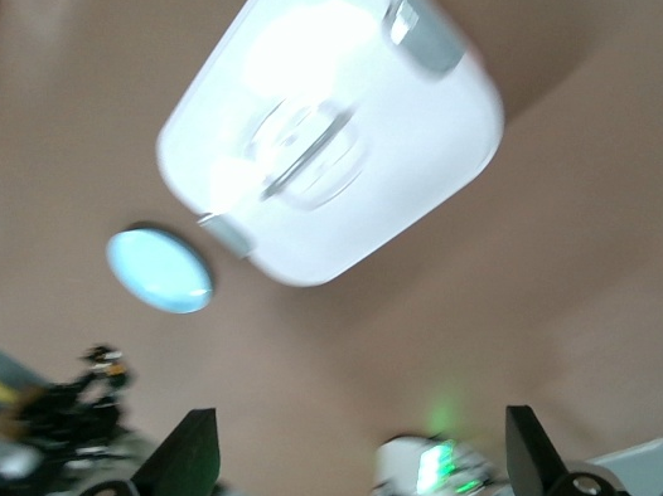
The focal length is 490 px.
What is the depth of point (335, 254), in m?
0.534
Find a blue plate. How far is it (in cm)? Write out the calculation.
Position in the image: (155, 264)
Edge pixels: (110, 238), (210, 300)
Size in the image = √((210 − 110)² + (300 − 238)²) = 118 px
True size ≈ 19.8 cm
Depth = focal length × true size / size in the image = 490 × 19.8 / 118 = 82.2 cm
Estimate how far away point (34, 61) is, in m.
0.665
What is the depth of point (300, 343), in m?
0.898
